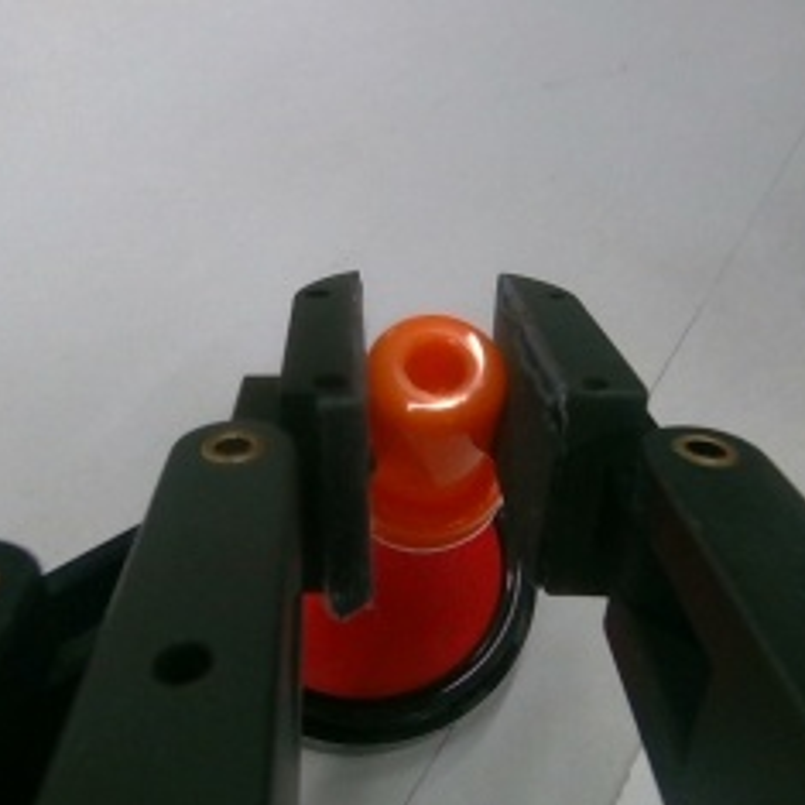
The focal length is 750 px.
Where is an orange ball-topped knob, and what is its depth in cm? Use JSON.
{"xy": [433, 364], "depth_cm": 10.3}
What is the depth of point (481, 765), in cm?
13.2
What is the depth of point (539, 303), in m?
0.097
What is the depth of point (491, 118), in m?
0.253
